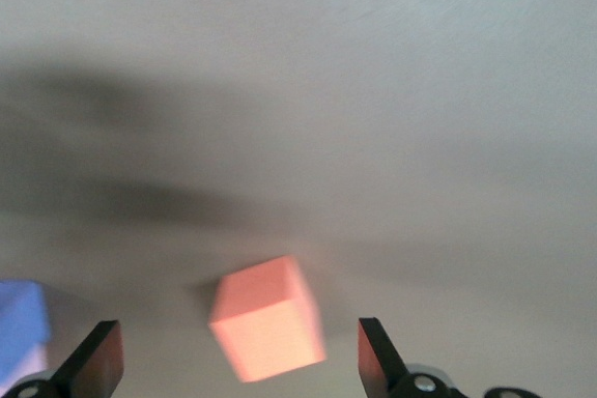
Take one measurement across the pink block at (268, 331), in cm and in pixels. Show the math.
True size ≈ 8.1 cm
Edges: (247, 269), (282, 372)
Size in pixels = √((282 − 247)² + (372 − 269)²) = 109 px
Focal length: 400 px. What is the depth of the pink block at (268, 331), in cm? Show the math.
Distance = focal length × true size / size in pixels = 400 × 8.1 / 109 = 29.7 cm
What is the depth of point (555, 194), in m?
0.304
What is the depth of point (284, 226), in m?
0.320
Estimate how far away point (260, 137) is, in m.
0.297
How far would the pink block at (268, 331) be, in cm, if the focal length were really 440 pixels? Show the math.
Distance = focal length × true size / size in pixels = 440 × 8.1 / 109 = 32.7 cm
